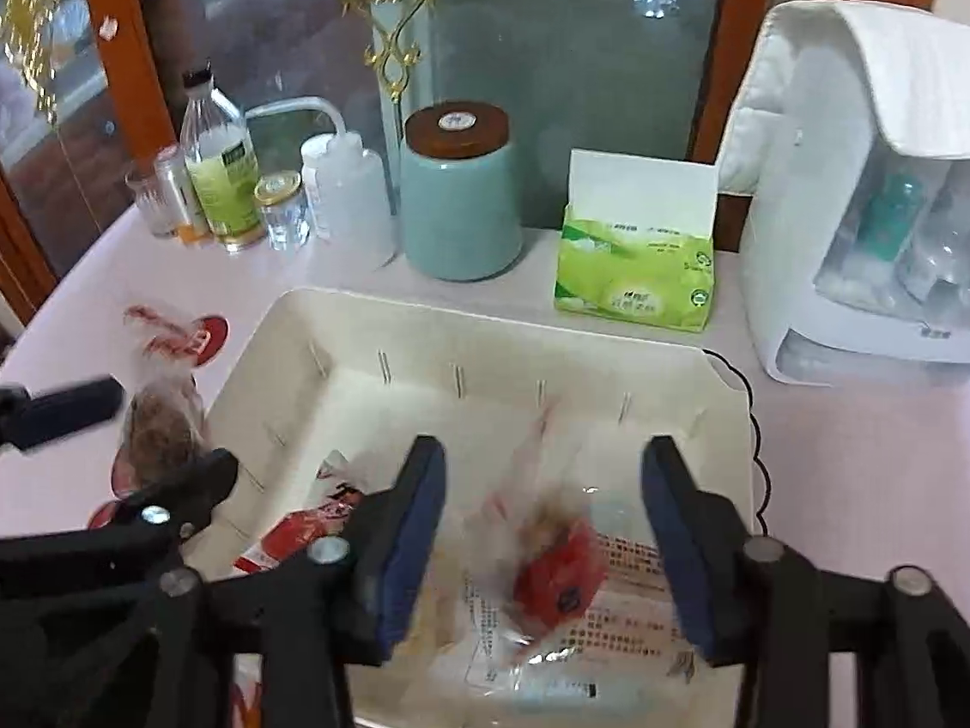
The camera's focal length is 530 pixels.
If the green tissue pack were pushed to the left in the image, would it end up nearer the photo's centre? yes
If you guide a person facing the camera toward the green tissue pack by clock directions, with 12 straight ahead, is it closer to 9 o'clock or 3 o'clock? 9 o'clock
